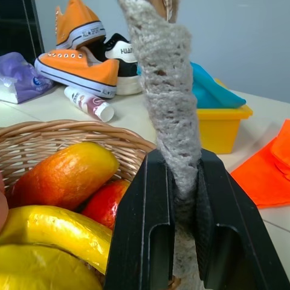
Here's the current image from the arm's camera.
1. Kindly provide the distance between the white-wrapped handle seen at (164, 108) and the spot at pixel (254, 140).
Somewhere around 37.2 centimeters.
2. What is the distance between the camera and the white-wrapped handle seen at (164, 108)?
About 6.8 centimeters.
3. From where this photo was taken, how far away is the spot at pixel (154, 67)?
The spot at pixel (154, 67) sits about 6.7 centimeters away.
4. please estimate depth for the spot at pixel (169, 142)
It's roughly 7.1 centimeters from the lens.
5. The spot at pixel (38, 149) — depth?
About 23.2 centimeters from the camera.
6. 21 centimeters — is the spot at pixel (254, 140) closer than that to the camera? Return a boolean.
False
